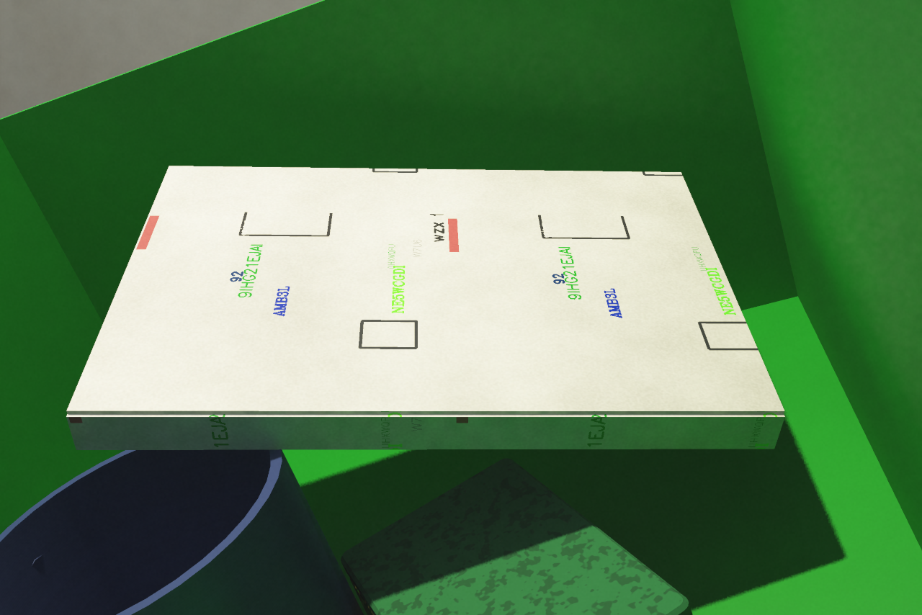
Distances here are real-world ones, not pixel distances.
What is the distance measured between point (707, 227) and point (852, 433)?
0.358 ft

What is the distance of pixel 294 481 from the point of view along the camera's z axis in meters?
0.24

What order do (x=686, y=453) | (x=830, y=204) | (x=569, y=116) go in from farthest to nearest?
(x=569, y=116) → (x=686, y=453) → (x=830, y=204)

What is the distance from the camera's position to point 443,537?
26.3cm

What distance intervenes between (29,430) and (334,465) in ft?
0.38

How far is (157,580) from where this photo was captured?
0.28 metres

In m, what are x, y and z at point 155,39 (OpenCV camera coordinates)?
(-0.873, -0.768, 2.746)

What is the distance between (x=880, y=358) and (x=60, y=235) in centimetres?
32.8

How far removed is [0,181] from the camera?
0.39 m

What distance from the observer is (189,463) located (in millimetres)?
274

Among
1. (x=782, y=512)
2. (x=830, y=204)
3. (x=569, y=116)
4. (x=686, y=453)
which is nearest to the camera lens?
(x=830, y=204)

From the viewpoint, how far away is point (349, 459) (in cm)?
39.0

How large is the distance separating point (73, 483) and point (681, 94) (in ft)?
0.80

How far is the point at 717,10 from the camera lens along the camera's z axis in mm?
341

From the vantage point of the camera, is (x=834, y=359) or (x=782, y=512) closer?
(x=782, y=512)

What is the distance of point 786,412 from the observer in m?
0.32

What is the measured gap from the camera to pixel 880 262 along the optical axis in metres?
0.20

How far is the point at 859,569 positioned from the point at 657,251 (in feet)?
0.35

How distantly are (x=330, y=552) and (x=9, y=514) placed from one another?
158mm

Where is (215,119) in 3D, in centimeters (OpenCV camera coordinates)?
(-9.7, -7.4, 37.9)

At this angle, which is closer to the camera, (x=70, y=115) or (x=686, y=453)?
(x=686, y=453)

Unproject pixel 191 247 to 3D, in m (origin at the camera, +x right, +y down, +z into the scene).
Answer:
(-0.081, -0.018, 0.289)

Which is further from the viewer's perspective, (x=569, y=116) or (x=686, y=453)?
(x=569, y=116)
